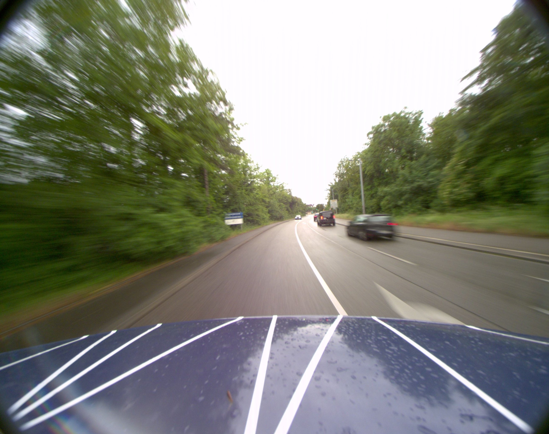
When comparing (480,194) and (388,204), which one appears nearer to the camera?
(480,194)

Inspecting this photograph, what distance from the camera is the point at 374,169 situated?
94.3 ft

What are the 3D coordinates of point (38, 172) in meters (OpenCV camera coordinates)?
(-5.98, -1.18, 4.87)

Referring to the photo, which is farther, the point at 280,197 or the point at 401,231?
the point at 280,197

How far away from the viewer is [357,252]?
8.52m

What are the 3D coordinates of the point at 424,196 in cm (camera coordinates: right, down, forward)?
(1452, -225, 1883)

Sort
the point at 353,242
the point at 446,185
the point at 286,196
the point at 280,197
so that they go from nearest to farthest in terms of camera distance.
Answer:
the point at 353,242 < the point at 446,185 < the point at 280,197 < the point at 286,196

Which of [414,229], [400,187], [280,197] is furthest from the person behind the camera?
[280,197]

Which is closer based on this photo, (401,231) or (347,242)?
(401,231)

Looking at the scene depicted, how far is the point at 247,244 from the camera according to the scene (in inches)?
461

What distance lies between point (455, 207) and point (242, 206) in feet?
61.7

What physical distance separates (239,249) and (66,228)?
6244mm

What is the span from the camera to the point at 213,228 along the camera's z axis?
12.7 meters

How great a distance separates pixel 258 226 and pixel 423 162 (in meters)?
20.8

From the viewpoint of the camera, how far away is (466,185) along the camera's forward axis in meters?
14.2

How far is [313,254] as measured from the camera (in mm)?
8188

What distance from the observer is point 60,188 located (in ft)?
14.8

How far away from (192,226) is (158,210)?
4.79 ft

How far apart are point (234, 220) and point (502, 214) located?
1918 cm

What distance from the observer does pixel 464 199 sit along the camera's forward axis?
1359 cm

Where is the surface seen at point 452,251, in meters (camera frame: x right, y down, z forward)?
(7.10, 1.31, 7.74)

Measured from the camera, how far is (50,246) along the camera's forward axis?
4.32m

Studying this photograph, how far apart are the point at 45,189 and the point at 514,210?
71.5ft
